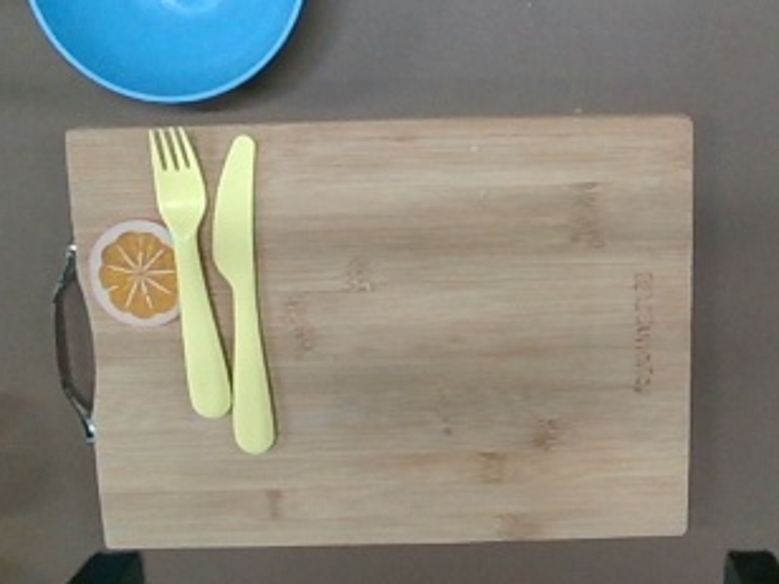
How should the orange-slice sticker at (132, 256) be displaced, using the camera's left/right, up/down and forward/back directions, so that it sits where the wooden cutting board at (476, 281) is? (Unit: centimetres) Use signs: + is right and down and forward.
(+18.4, +1.4, +0.8)
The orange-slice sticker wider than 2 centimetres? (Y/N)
Y.
